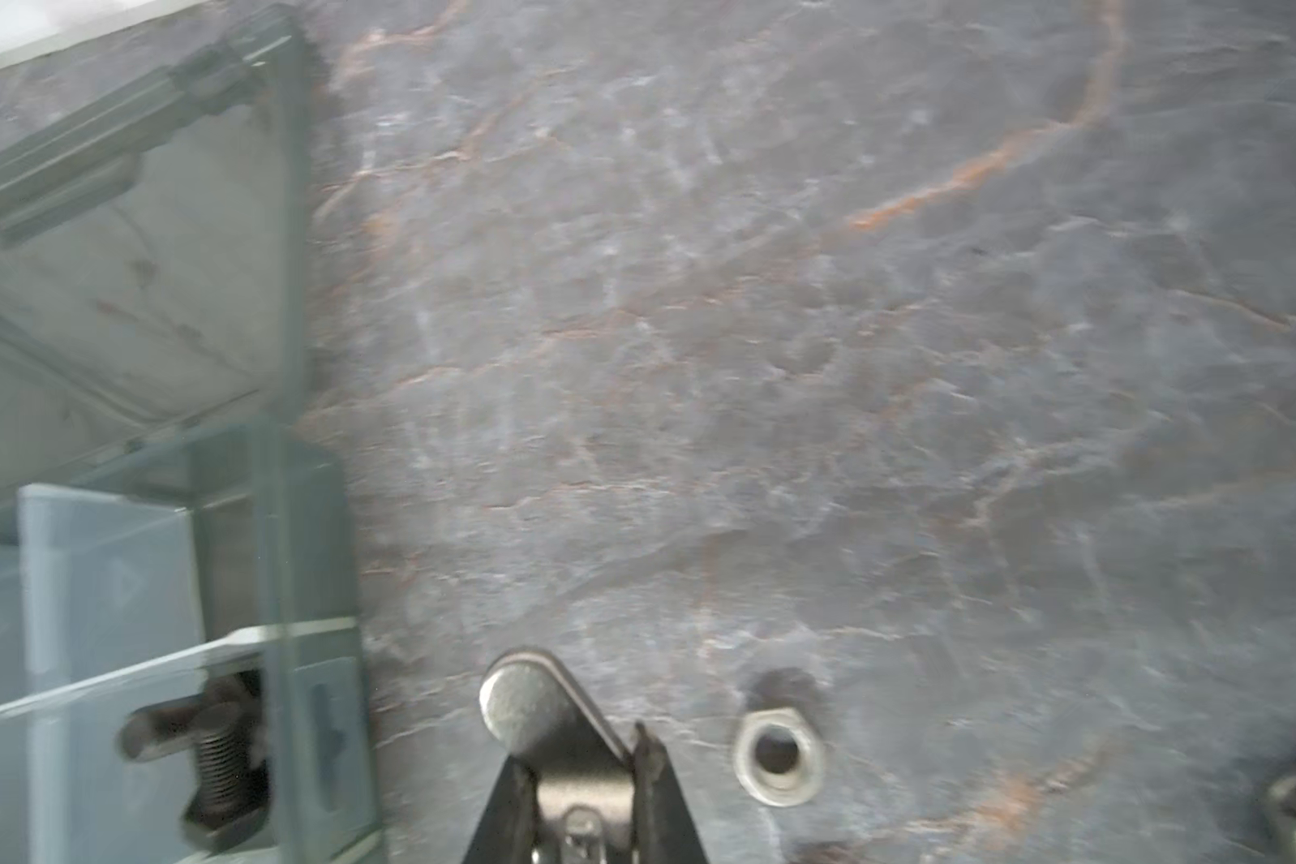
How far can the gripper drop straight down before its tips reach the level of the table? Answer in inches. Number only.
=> 3
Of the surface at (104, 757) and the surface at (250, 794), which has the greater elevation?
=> surface at (104, 757)
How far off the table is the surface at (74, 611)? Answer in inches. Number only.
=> 2
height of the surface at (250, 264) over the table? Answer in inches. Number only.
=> 0
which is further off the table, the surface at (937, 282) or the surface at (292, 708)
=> surface at (292, 708)
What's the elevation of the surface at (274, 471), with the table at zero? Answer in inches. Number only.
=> 2
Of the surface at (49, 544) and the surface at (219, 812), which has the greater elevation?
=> surface at (49, 544)
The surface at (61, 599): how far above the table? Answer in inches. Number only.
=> 2
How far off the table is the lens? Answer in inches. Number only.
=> 7
